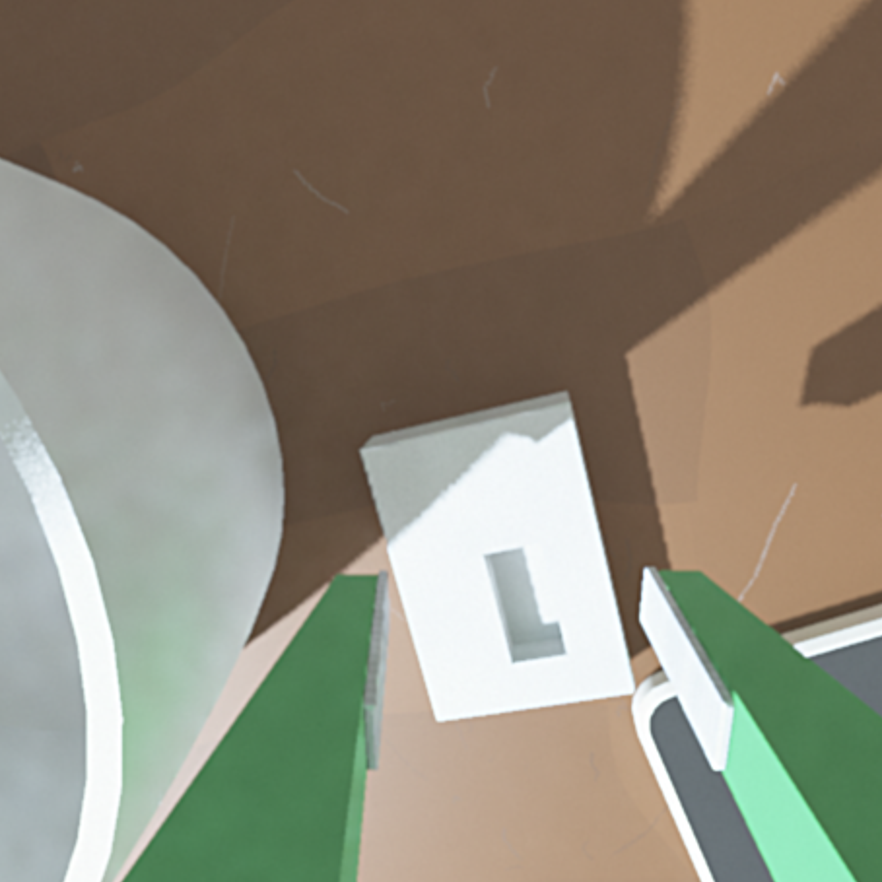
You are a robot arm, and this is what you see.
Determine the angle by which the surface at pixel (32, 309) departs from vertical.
approx. 2°
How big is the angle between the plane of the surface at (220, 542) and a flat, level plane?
approx. 86°
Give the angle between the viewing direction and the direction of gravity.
approx. 15°
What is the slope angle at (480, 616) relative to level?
approx. 0°
